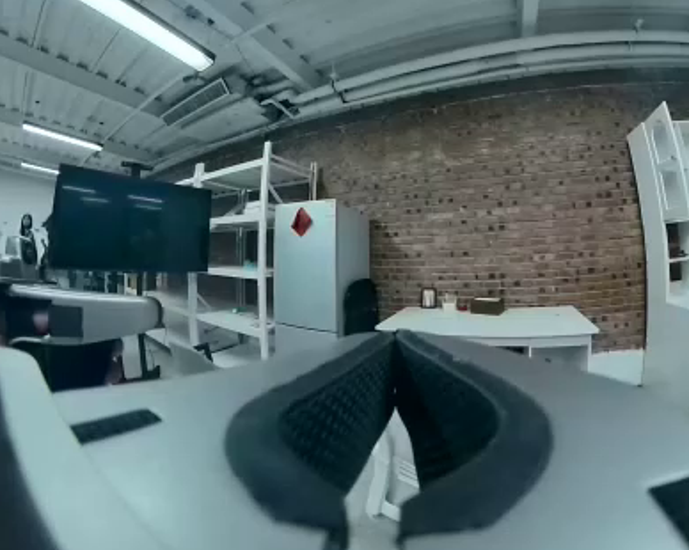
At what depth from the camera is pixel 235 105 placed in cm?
214.3

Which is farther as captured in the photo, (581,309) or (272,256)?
(272,256)

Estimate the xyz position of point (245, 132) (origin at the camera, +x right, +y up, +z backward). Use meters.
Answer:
(-1.146, 1.506, -2.646)

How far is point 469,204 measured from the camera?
173.4 cm

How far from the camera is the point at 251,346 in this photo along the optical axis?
272.6cm

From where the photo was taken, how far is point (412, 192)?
1.937 metres

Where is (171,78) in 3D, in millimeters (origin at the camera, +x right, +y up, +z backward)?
(-1845, 1800, -2042)

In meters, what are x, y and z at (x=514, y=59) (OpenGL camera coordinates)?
(1.127, 1.419, -1.181)

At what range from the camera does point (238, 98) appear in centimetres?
211.1

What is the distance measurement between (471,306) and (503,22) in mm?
2121

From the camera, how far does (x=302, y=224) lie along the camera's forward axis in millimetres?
1728

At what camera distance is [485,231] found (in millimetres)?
1703

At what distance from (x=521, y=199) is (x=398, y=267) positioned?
104.6 centimetres

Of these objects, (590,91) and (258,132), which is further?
(258,132)

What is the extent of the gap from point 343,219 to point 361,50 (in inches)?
57.54

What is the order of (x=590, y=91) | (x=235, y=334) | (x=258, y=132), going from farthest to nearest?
(x=235, y=334)
(x=258, y=132)
(x=590, y=91)

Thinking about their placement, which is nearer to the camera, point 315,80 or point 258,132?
point 315,80

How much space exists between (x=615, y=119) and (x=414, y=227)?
1759 mm

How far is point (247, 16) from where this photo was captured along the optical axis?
1315 mm

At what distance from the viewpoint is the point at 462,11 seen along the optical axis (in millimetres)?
1144

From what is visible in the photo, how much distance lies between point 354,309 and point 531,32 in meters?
2.297

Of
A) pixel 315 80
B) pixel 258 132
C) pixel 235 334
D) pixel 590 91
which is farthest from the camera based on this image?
pixel 235 334

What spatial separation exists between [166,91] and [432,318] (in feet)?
11.240
